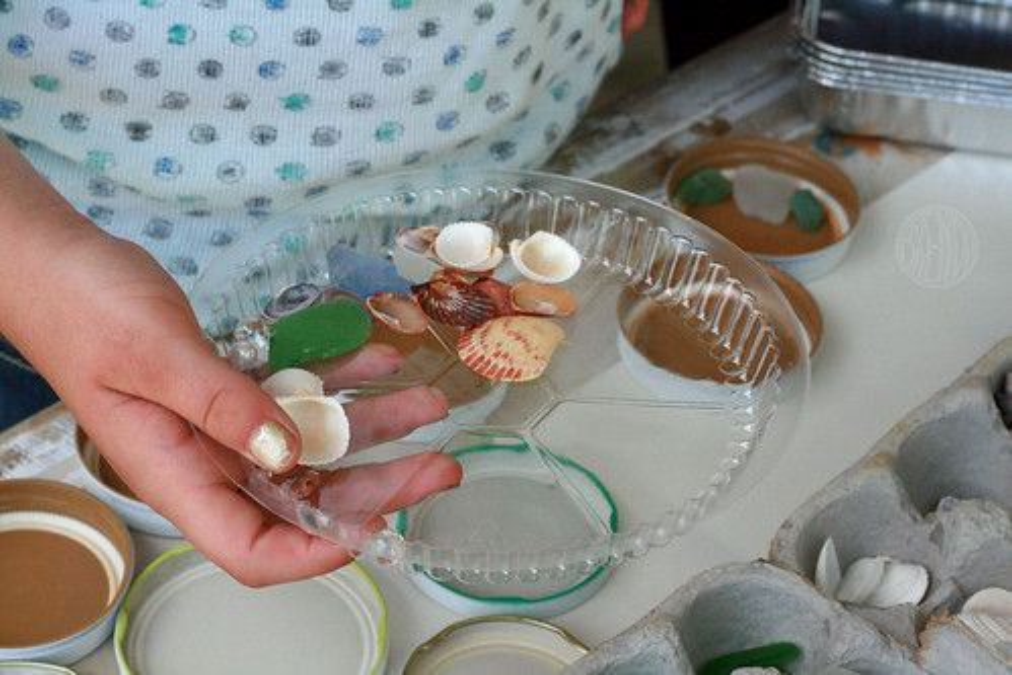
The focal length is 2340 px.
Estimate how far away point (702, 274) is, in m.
0.806
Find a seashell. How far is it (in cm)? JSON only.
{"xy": [510, 347], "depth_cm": 76.0}
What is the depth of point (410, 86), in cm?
83.1
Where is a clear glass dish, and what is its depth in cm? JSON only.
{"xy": [552, 414], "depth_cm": 76.9}
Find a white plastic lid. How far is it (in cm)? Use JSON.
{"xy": [248, 623], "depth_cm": 74.8}
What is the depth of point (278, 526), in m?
0.701
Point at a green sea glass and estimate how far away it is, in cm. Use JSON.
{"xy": [319, 333], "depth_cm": 75.2}
